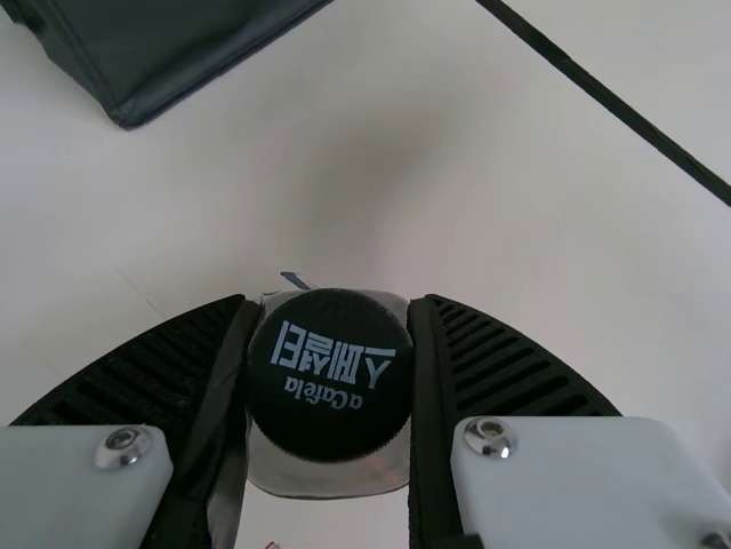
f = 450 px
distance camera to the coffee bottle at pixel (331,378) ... 3.8 in
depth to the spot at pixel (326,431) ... 3.7 in
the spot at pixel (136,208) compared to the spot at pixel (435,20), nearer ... the spot at pixel (136,208)
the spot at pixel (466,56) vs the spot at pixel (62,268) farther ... the spot at pixel (466,56)
